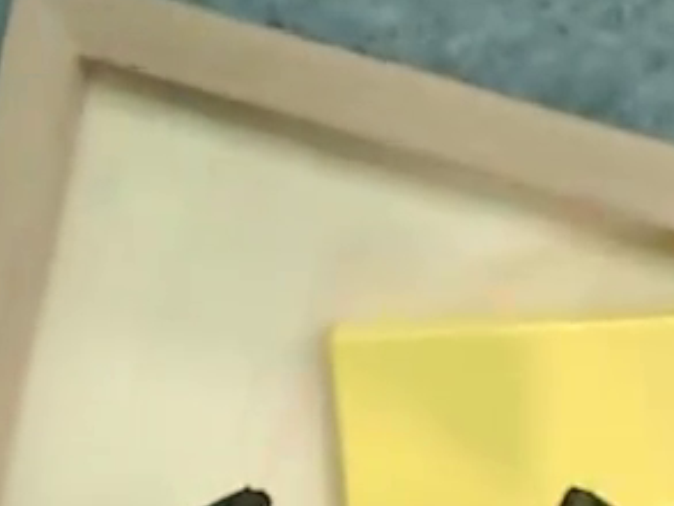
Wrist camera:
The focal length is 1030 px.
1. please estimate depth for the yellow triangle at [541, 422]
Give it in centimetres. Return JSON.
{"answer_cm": 13.8}
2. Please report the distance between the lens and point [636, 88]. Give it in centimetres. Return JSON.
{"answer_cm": 14.1}
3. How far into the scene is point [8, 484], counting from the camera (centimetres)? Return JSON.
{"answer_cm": 15.3}
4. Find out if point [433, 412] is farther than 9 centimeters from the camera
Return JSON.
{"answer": true}
